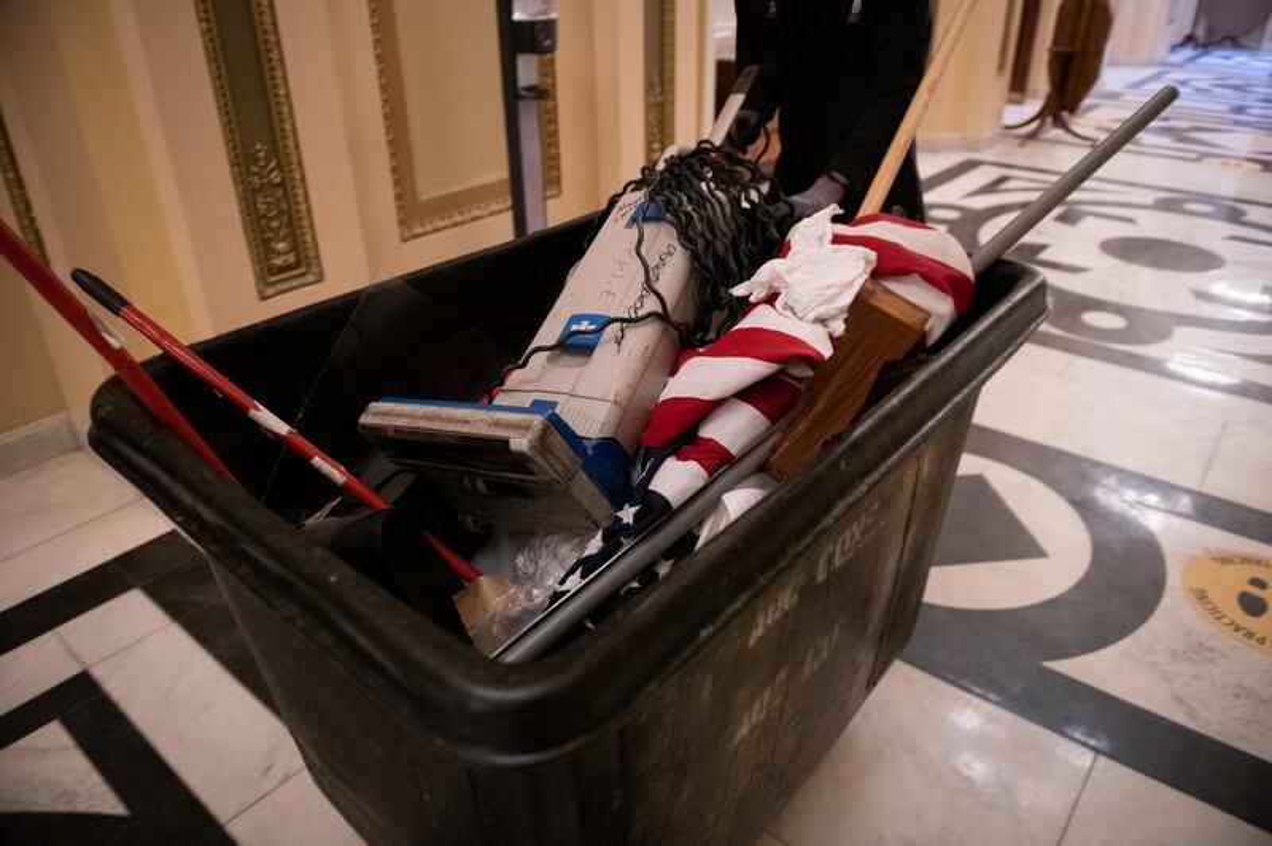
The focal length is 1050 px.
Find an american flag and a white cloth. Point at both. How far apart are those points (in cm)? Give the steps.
American flag: at (762, 384), depth ≈ 150.0 cm
White cloth: at (813, 274), depth ≈ 149.0 cm
Gap in the image plane ≈ 17.1 cm
Depth gap = 150.0 - 149.0 = 1.0 cm
Straight-line distance = sqrt(gap in the image plane^2 + depth gap^2) = sqrt(17.1^2 + 1.0^2) = 17.1 cm
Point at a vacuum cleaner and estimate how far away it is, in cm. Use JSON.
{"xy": [563, 384], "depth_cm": 164.2}
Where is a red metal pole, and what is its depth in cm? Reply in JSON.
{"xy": [252, 406], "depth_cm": 144.7}
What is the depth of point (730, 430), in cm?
146.8
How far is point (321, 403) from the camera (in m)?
1.717
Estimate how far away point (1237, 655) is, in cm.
232.8
